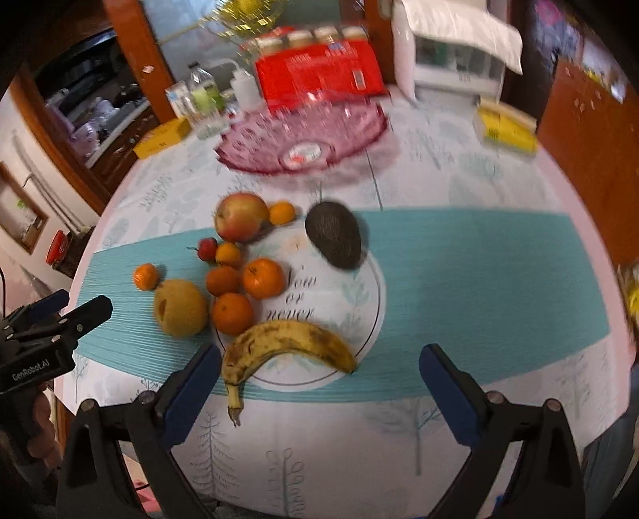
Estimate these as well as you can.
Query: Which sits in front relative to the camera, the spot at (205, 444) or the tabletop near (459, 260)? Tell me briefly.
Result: Should be the spot at (205, 444).
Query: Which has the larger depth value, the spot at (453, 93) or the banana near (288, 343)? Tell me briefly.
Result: It would be the spot at (453, 93).
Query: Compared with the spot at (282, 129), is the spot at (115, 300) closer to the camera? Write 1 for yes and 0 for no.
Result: 1
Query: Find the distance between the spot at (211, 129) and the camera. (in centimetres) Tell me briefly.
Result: The camera is 48.4 cm from the spot at (211, 129).
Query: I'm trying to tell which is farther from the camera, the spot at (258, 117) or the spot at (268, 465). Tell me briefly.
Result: The farther one is the spot at (258, 117).
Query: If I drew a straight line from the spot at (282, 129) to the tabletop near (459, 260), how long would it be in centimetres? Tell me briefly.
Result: That's roughly 38.6 cm.
